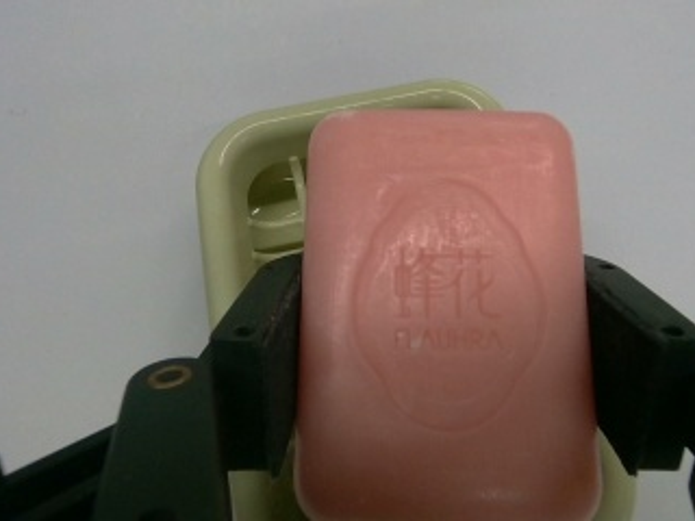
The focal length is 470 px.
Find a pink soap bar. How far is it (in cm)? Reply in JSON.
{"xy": [446, 413], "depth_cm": 7.2}
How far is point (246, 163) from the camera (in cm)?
12.9
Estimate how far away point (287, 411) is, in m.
0.076
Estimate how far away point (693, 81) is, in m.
0.169
